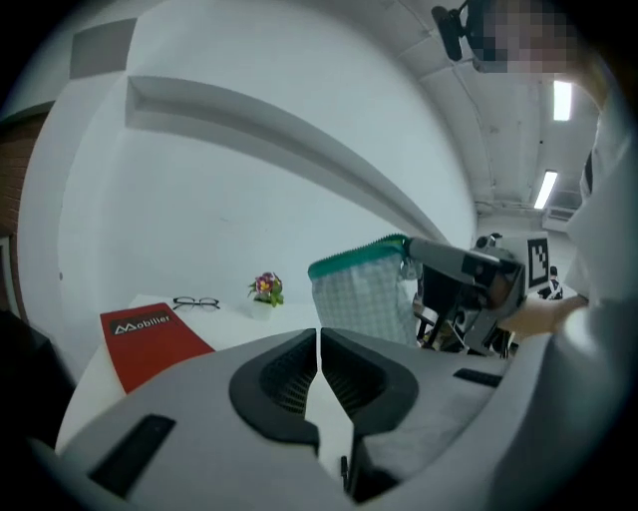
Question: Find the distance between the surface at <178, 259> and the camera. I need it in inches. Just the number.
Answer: 18.1

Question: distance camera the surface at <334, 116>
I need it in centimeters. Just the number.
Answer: 51.2

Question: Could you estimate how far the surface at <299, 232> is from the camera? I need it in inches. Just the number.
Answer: 27.3

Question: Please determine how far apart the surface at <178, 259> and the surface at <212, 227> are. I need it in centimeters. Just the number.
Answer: 18.8

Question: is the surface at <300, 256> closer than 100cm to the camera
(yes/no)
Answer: Yes

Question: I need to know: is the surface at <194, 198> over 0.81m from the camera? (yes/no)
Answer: No

